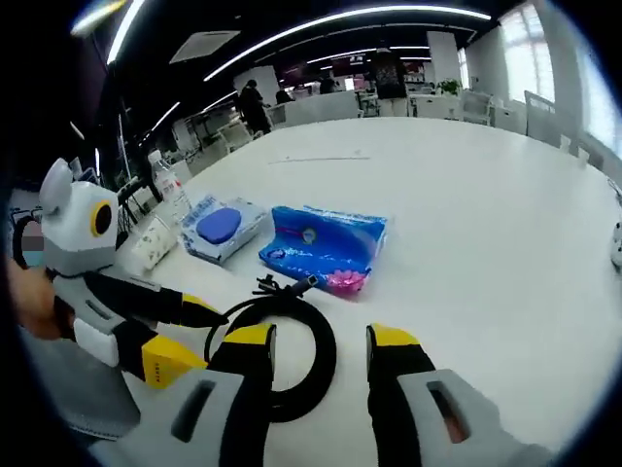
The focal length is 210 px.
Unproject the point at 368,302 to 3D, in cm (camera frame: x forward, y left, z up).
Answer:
(16.6, -4.1, -5.6)

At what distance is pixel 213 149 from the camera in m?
4.136

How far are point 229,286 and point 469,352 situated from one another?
245mm

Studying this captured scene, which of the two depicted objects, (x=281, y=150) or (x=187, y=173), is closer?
(x=281, y=150)

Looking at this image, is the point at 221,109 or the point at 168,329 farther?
the point at 221,109

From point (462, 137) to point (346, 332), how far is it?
0.641 m

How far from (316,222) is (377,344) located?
153 millimetres

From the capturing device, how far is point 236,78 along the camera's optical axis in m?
3.886

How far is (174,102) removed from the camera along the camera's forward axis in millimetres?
3355

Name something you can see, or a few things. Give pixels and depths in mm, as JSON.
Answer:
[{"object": "table", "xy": [486, 224], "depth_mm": 195}]

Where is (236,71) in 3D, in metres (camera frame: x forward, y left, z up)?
(3.785, 2.248, 4.418)

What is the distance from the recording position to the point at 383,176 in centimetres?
33.6

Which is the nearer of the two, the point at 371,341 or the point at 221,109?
the point at 371,341

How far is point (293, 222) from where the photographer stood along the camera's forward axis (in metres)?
0.230

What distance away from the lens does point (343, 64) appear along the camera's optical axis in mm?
2387

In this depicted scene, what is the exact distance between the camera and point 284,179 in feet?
1.379

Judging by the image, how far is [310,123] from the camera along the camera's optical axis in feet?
3.521

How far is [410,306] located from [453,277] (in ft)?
0.176
